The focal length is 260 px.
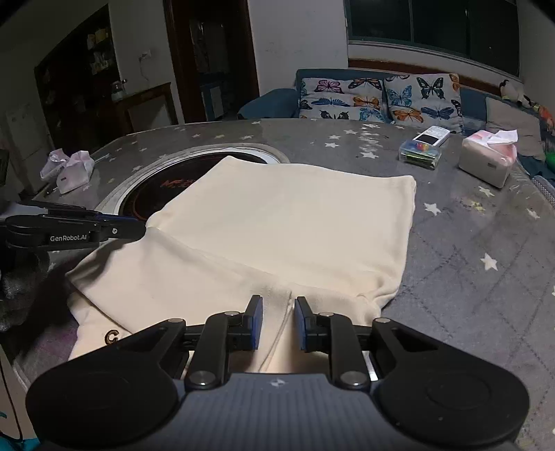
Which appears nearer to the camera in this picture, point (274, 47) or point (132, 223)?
point (132, 223)

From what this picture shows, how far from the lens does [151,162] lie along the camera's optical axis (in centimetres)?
46.6

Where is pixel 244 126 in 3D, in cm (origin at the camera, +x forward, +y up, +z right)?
(56.5, 26.8, -7.9)

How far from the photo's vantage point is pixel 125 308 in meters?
0.17

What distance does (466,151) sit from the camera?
30.3 centimetres

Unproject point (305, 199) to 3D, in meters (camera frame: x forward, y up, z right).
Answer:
(0.278, 0.044, 0.030)

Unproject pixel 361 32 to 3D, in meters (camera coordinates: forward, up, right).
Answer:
(1.887, 2.108, 0.856)

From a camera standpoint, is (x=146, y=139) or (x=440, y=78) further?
(x=440, y=78)

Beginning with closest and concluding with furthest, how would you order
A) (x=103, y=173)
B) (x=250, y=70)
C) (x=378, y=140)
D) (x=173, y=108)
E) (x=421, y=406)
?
(x=421, y=406) → (x=378, y=140) → (x=103, y=173) → (x=250, y=70) → (x=173, y=108)

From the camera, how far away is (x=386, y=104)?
62.23 inches

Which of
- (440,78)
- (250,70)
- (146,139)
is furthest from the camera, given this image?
(250,70)

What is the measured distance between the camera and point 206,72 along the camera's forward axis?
3.20 m

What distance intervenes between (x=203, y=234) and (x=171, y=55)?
264.4 centimetres

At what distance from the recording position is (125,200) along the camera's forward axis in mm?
360

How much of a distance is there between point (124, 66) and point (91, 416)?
10.725 ft

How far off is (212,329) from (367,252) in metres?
0.15

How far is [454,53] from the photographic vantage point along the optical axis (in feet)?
5.40

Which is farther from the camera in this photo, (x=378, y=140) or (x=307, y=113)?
(x=307, y=113)

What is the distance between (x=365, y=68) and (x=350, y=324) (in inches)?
91.81

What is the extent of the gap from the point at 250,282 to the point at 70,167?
535mm

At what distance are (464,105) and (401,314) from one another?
2.12m

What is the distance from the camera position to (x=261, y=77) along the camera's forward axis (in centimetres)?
191.9

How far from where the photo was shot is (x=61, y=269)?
0.782ft
